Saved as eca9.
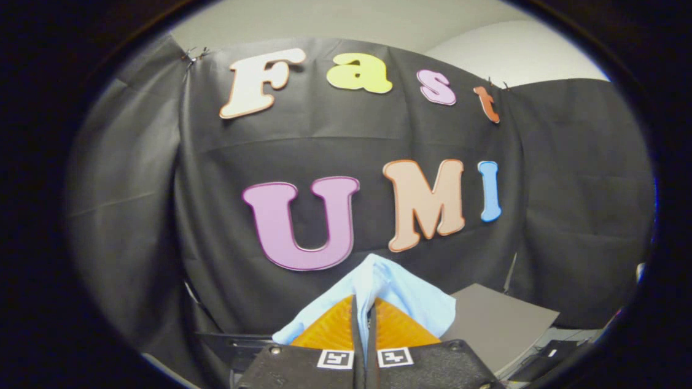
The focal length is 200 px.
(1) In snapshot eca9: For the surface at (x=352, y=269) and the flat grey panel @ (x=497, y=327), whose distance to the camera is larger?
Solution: surface at (x=352, y=269)
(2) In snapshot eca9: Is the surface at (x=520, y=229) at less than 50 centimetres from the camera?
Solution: No
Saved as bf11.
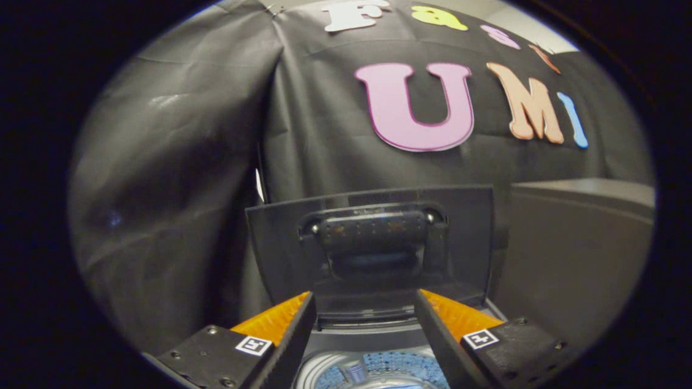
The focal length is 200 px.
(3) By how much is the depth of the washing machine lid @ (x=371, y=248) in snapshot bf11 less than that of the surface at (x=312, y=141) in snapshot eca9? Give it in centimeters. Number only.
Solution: 28.4
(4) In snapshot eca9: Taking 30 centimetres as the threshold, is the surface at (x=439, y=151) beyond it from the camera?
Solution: Yes
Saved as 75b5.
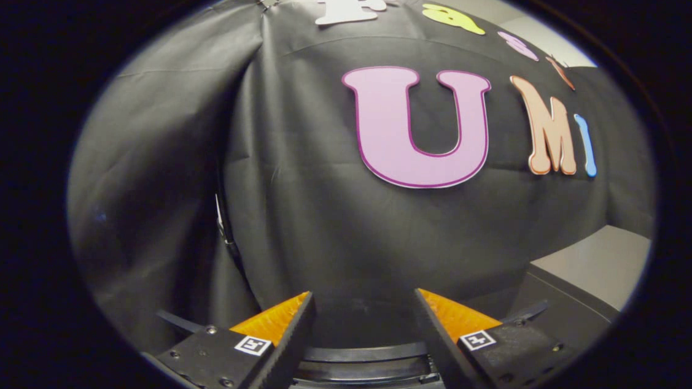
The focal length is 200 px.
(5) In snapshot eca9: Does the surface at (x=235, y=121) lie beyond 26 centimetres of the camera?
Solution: Yes
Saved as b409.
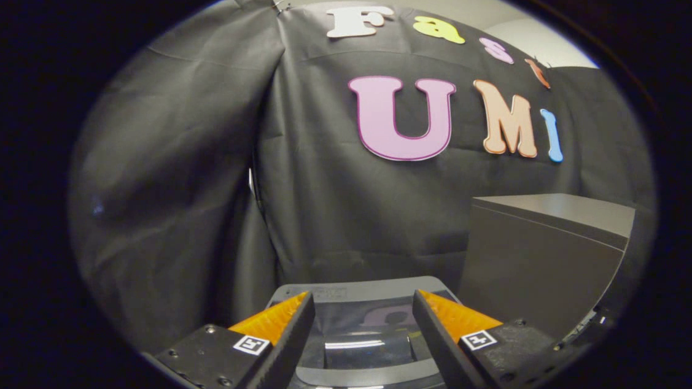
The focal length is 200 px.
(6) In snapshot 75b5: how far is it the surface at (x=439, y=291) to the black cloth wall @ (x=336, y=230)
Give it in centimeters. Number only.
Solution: 28.7
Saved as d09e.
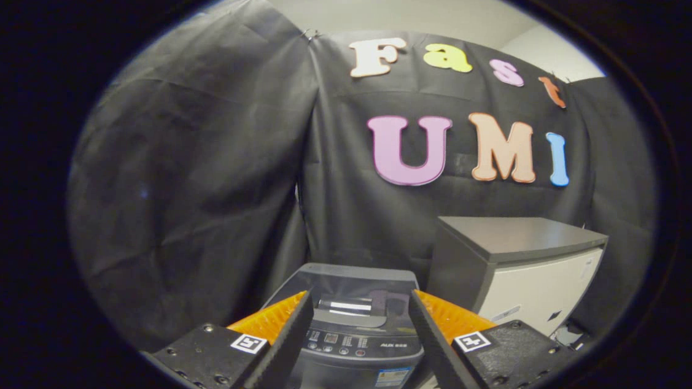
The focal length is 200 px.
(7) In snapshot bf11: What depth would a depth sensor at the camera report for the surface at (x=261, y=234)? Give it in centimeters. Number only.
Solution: 26.4
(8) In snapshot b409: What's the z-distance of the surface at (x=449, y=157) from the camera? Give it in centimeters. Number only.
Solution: 51.3
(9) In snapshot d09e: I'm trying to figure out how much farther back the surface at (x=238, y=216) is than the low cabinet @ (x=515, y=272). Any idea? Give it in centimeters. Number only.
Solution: 30.2
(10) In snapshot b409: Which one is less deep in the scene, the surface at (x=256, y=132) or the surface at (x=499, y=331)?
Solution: surface at (x=499, y=331)
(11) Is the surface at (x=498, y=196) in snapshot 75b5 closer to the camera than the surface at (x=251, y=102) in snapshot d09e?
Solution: Yes
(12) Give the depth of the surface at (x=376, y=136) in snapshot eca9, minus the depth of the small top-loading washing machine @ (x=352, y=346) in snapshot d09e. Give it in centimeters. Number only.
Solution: 31.2
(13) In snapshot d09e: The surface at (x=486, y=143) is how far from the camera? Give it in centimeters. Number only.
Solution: 58.6
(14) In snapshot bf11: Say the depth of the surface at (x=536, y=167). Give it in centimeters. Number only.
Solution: 38.7
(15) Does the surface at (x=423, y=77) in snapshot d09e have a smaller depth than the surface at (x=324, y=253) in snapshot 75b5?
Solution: No
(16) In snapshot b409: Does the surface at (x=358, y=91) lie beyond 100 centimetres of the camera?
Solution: No
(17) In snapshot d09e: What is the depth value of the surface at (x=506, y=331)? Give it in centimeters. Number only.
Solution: 4.7
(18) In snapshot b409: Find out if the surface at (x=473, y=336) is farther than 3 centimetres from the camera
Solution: Yes
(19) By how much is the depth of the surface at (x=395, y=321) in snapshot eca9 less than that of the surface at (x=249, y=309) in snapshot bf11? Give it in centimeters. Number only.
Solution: 21.4
